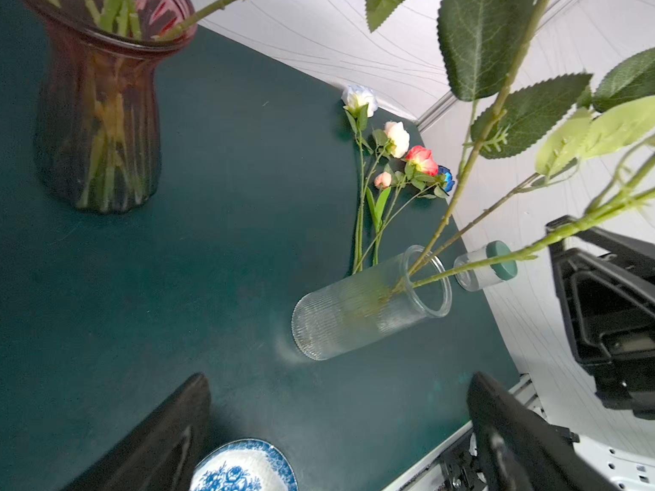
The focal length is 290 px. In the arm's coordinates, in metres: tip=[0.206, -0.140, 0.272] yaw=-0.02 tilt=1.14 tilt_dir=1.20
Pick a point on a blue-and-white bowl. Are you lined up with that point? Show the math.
Blue-and-white bowl: at (245, 467)
Going straight down, the gripper lands at: (176, 409)
Gap right in the image ≈ 0.067 m
Gap up in the image ≈ -0.045 m
Image right, in the arm's axes = (cos(yaw), sin(yaw)) = (cos(-0.02), sin(-0.02)) = (1.000, -0.020)
Image up, in the arm's axes = (-sin(yaw), cos(yaw)) = (0.020, 1.000)
Move = gap right × image right + gap up × image up = 0.067 × (1.000, -0.020) + (-0.045) × (0.020, 1.000) = (0.066, -0.046) m
Target = tip + move = (0.206, -0.140) + (0.066, -0.046) = (0.272, -0.186) m
Distance to move = √(0.066² + (-0.046)²) = 0.080 m
Lined up (within 0.02 m)? 0.080 ≥ 0.02, so no
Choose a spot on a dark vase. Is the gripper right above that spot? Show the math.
Dark vase: at (97, 141)
Going straight down, the gripper lands at: (176, 409)
Gap right in the image ≈ -0.130 m
Gap up in the image ≈ 0.180 m
Image right, in the arm's axes = (cos(yaw), sin(yaw)) = (cos(-0.02), sin(-0.02)) = (1.000, -0.020)
Image up, in the arm's axes = (-sin(yaw), cos(yaw)) = (0.020, 1.000)
Move = gap right × image right + gap up × image up = -0.130 × (1.000, -0.020) + 0.180 × (0.020, 1.000) = (-0.126, 0.183) m
Target = tip + move = (0.206, -0.140) + (-0.126, 0.183) = (0.080, 0.043) m
Distance to move = √((-0.126)² + 0.183²) = 0.222 m
Lined up (within 0.02 m)? 0.222 ≥ 0.02, so no
